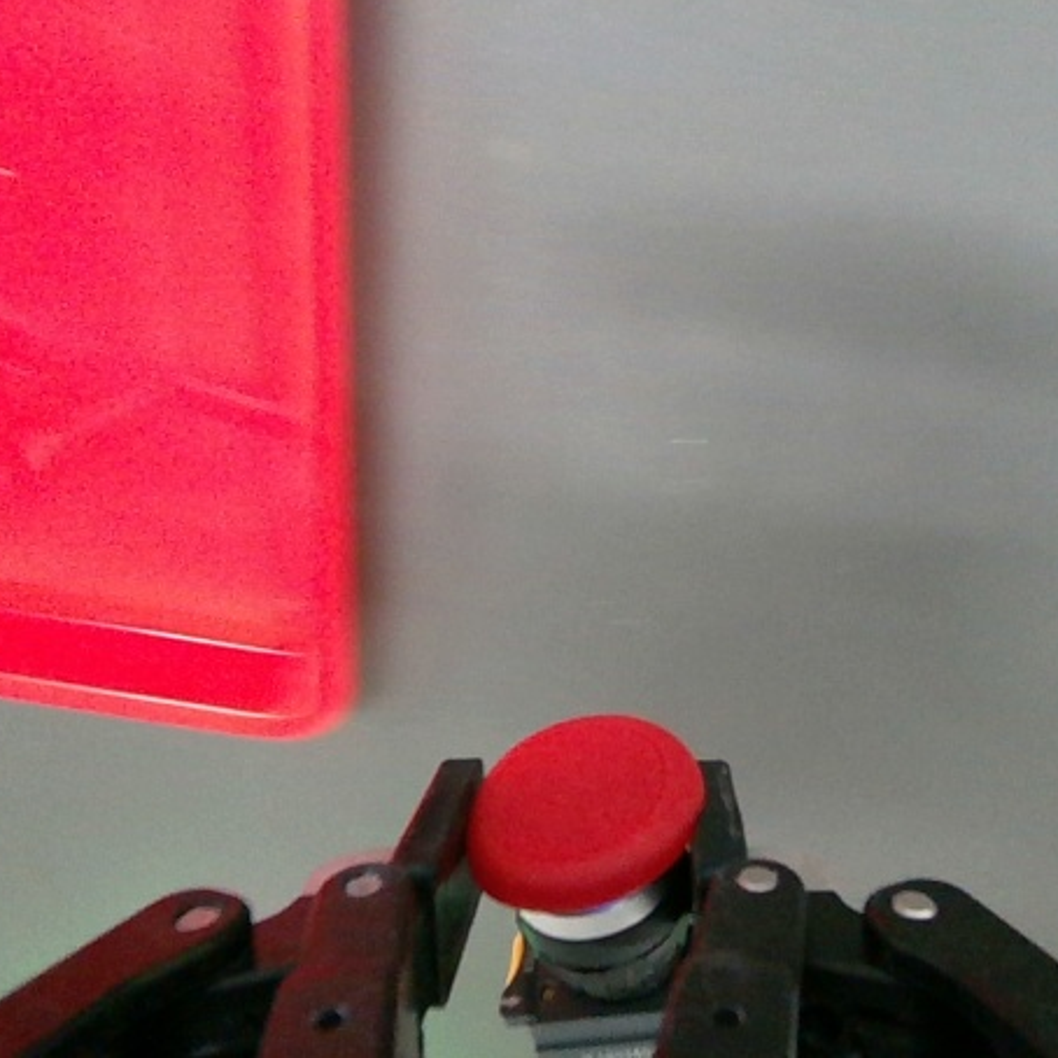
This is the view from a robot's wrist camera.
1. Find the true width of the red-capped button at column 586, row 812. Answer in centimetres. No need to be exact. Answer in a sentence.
The breadth of the red-capped button at column 586, row 812 is about 3 cm.
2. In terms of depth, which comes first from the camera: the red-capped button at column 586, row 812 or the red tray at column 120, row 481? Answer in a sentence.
Of the two, the red-capped button at column 586, row 812 and the red tray at column 120, row 481, the one nearest the camera is the red-capped button.
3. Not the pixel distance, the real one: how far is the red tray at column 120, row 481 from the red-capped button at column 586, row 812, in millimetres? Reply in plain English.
Straight-line distance, the red tray at column 120, row 481 to the red-capped button at column 586, row 812: 303 mm.
